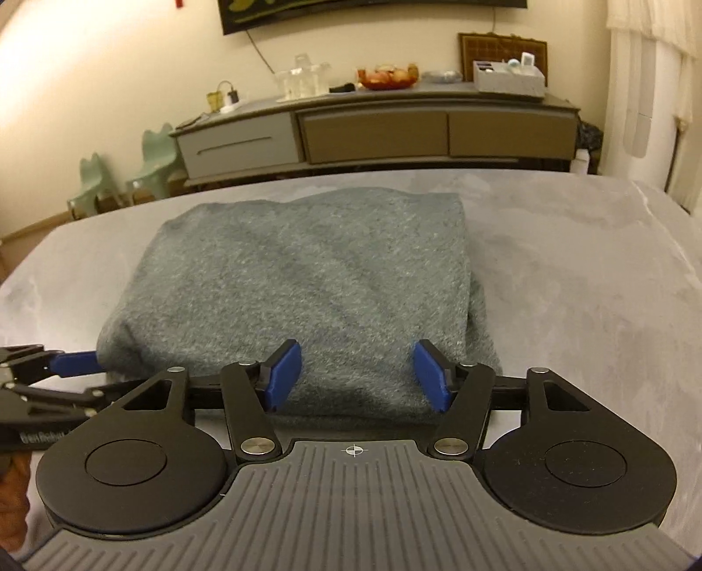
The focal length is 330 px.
is the long sideboard near (x=377, y=127) behind the folded garment near (x=307, y=285) depth-wise
True or false?
True

Camera distance of pixel (x=221, y=47)?
About 1177 mm

For this image, determine the depth of pixel (x=445, y=179).
About 321 mm

